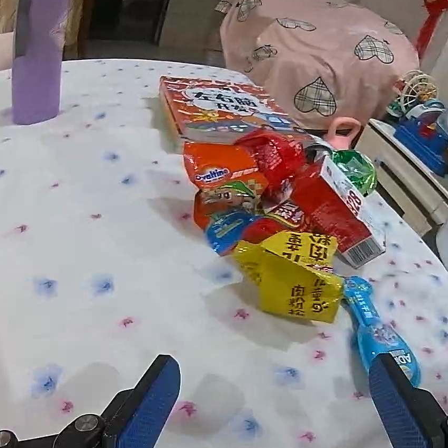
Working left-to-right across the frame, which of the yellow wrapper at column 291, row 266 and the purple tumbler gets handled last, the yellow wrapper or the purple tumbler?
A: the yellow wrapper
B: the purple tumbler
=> A
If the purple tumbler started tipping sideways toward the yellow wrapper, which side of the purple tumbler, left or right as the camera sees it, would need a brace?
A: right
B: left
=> A
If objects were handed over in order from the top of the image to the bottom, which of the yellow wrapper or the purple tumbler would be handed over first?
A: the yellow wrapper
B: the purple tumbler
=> B
